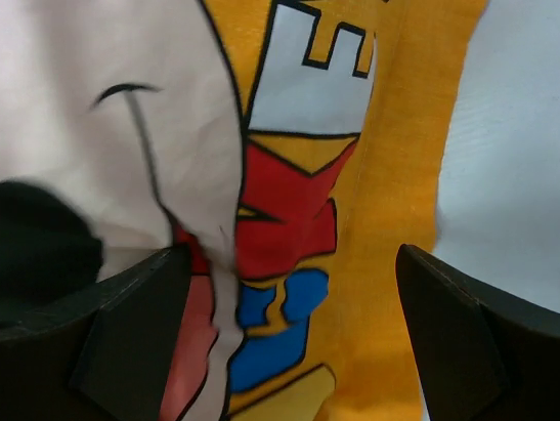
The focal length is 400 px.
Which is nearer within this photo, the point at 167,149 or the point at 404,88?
the point at 167,149

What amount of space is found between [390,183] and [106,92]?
133 millimetres

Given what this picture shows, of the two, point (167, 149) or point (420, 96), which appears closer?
point (167, 149)

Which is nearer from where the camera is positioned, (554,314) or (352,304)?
(554,314)

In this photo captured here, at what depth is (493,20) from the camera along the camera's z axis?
182mm

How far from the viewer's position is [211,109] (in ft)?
0.392

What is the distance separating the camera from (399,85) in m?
0.185

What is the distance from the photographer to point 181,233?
0.440 feet

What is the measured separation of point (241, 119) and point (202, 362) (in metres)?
0.090

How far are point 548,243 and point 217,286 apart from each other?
0.530 feet

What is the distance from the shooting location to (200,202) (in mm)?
130

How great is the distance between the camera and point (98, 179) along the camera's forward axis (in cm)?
12.0

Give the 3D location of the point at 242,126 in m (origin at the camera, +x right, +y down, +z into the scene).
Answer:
(-0.012, -0.025, 0.124)

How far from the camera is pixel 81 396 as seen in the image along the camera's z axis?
79mm

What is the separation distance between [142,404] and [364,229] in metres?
0.124

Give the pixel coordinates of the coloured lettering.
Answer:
(296, 217)

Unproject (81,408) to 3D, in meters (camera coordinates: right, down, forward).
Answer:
(-0.038, 0.038, 0.079)

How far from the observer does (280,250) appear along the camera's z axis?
0.487 ft
